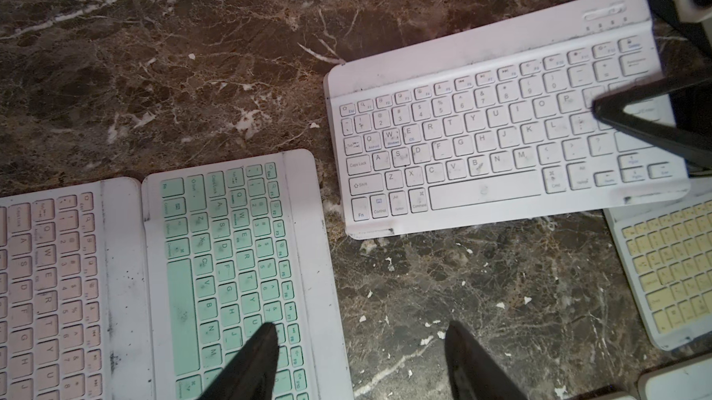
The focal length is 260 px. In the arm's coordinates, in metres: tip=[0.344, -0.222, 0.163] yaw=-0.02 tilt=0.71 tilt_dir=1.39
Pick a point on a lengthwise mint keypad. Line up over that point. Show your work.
Lengthwise mint keypad: at (230, 272)
Where the gripper would land: (337, 287)
Gap right in the image ≈ -0.090 m
Gap up in the image ≈ 0.013 m
Image right, in the arm's axes = (cos(yaw), sin(yaw)) = (cos(-0.02), sin(-0.02)) = (1.000, -0.020)
Image up, in the arm's axes = (-sin(yaw), cos(yaw)) = (0.020, 1.000)
Move = gap right × image right + gap up × image up = -0.090 × (1.000, -0.020) + 0.013 × (0.020, 1.000) = (-0.090, 0.015) m
Target = tip + move = (0.344, -0.222) + (-0.090, 0.015) = (0.254, -0.207) m
Distance to move = √((-0.090)² + 0.015²) = 0.091 m
Lined up already (within 0.02 m)? 0.091 ≥ 0.02, so no
